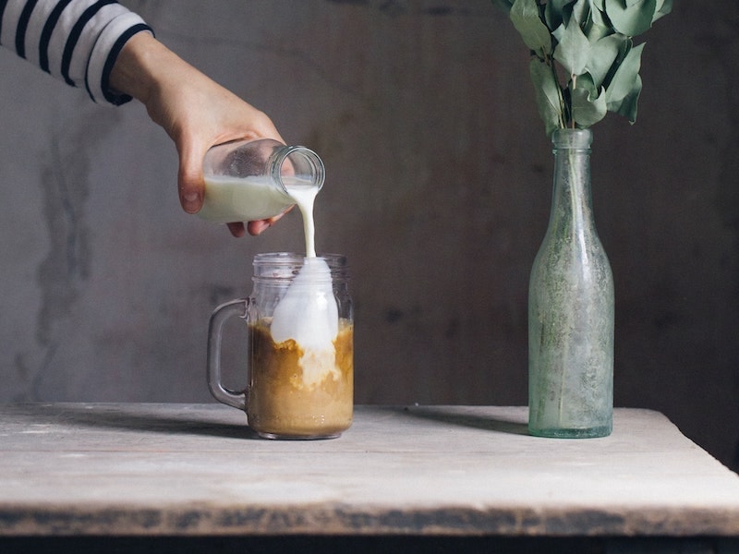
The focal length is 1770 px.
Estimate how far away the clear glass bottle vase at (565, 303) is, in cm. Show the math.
Opposite edges: (571, 128), (571, 439)
Physical size: about 22.8 cm
Size in pixels = 439 - 128 = 311 px
Distance = focal length * physical size / size in pixels = 1770 * 22.8 / 311 = 129.8 cm
